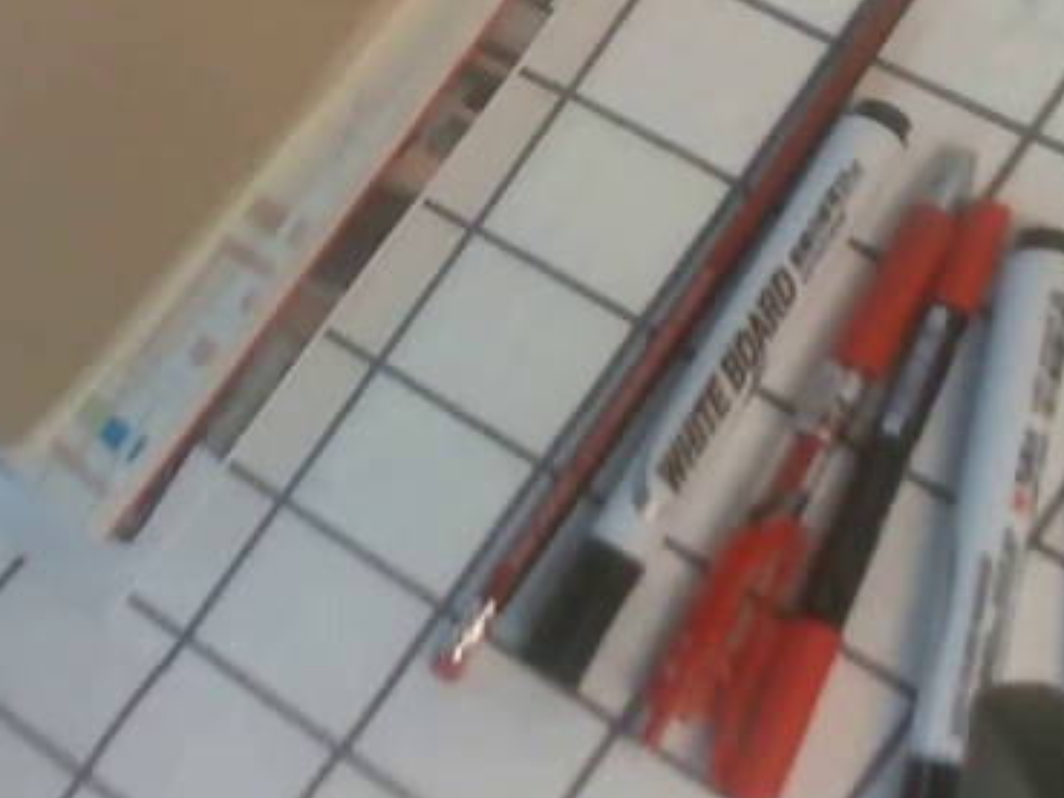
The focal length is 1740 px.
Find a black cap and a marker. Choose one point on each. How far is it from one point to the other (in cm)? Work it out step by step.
Black cap: at (601, 574), depth ≈ 37.3 cm
Marker: at (863, 148), depth ≈ 37.8 cm
Offset in the image plane ≈ 10.8 cm
Depth offset = 37.8 − 37.3 = 0.5 cm
Total distance = √(offset in the image plane² + depth offset²) = √(10.8² + 0.5²) = 10.8 cm
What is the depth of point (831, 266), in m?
0.386
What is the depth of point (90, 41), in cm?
42.4
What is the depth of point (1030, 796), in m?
0.086
